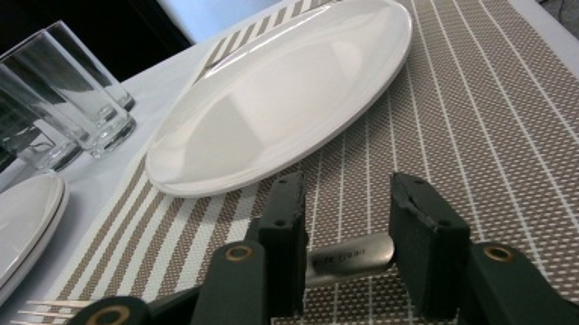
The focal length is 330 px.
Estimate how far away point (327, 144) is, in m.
0.18
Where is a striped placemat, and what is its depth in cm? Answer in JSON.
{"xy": [486, 123], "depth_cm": 13.9}
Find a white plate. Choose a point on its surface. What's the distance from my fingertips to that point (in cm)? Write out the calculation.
Where the fingertips would meet: pixel (345, 205), depth ≈ 11.2 cm
White plate: pixel (281, 95), depth ≈ 23.2 cm
Ahead = object depth − fingertip depth = 23.2 − 11.2 = 12.0 cm
Right of the fingertips ≈ -3.5 cm
Down from the fingertips ≈ -6.8 cm
Distance = √(ahead² + right² + down²) = √(12.0² + (-3.5)² + (-6.8)²) = 14.2 cm
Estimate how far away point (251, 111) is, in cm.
23.7
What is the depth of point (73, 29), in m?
1.32
